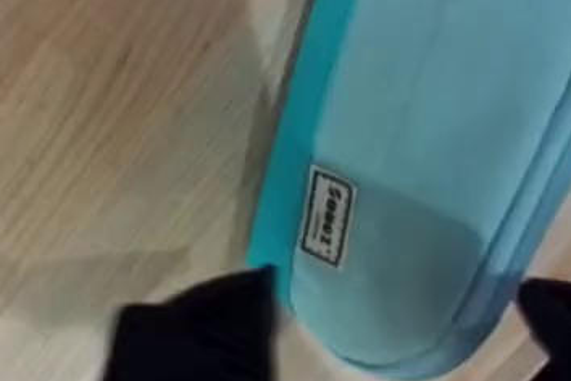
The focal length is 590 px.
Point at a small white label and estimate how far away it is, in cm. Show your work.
Position in the image: (329, 189)
Opposite edges: (319, 259), (334, 174)
Size in the image = √((334 - 319)² + (259 - 174)²) = 86 px
Actual size ≈ 3.1 cm
Depth = focal length · actual size / size in the image = 590 · 3.1 / 86 = 21.3 cm
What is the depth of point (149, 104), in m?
0.209
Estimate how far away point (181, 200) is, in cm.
23.1
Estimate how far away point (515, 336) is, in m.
0.364
